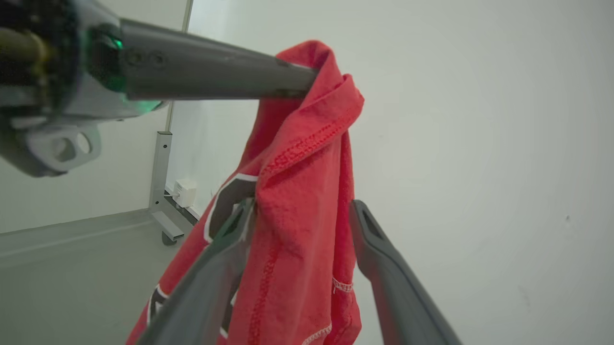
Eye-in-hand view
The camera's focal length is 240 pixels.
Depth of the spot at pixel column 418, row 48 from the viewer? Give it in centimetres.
46.9 centimetres
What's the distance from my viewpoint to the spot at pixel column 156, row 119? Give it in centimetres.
77.6 centimetres
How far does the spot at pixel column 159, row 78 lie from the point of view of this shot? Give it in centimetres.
7.8 centimetres
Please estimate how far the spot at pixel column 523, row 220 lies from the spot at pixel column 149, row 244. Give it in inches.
42.0 inches
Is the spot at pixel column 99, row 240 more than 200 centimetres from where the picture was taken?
no
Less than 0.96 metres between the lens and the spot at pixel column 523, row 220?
yes
